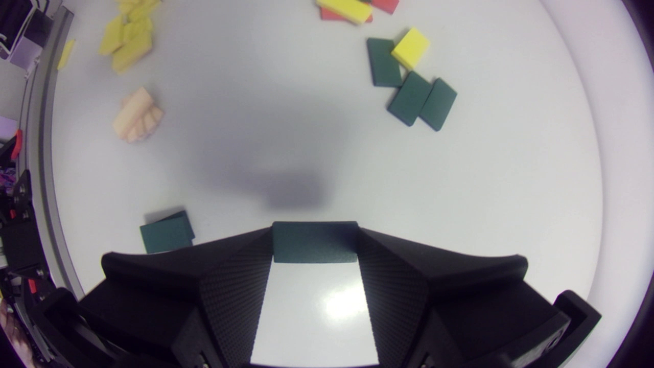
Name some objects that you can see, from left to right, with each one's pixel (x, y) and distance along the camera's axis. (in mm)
1. red block: [326, 14]; 155 mm
2. yellow block: [410, 49]; 153 mm

